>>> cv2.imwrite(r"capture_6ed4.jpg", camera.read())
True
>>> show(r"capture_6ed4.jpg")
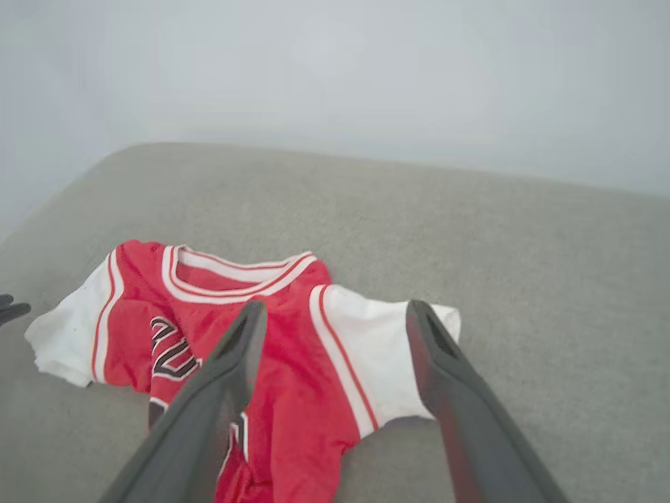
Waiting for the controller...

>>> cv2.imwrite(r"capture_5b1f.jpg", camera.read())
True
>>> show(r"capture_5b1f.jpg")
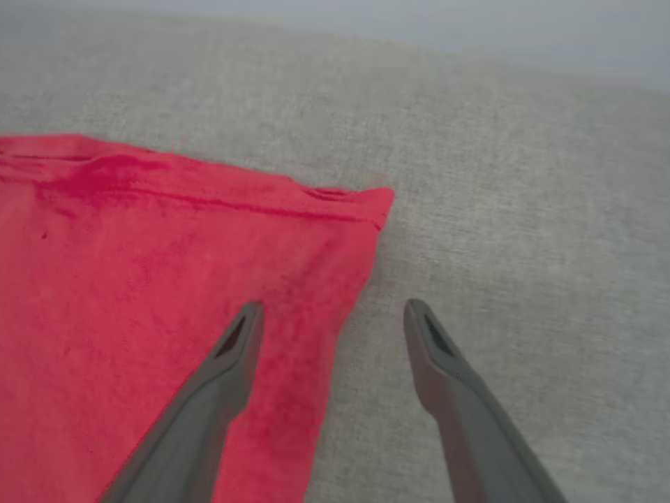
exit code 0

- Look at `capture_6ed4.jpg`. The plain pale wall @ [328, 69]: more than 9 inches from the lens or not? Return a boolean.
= True
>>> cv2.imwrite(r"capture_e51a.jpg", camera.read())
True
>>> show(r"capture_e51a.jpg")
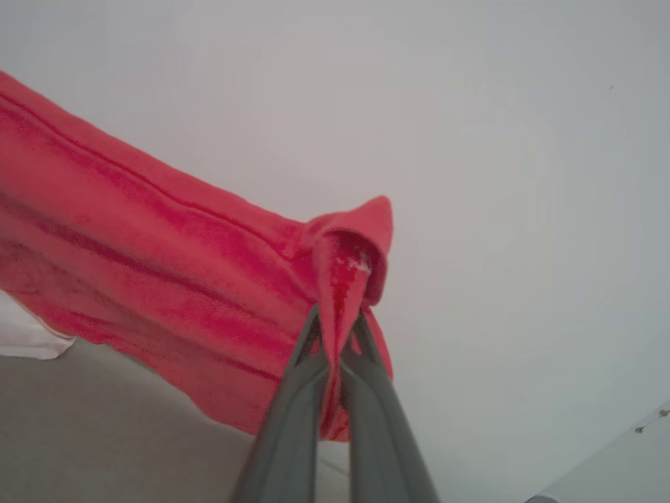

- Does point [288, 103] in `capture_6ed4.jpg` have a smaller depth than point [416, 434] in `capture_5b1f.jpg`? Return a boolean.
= False
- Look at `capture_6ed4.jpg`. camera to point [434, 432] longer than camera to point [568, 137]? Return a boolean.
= False
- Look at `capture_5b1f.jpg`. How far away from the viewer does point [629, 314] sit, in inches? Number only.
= 6.1
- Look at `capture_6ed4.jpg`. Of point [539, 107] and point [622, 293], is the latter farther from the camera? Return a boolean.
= False
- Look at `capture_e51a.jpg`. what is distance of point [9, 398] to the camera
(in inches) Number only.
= 11.8
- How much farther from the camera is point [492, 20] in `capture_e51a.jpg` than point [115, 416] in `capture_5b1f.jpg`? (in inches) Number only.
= 4.3
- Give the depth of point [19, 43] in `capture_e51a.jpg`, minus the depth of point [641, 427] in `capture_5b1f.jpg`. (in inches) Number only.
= 6.4
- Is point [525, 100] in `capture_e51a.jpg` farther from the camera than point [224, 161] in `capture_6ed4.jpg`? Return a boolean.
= False
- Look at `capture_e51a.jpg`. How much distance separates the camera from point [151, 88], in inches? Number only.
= 12.1
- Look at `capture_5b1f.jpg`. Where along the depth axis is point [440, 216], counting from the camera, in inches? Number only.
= 6.6
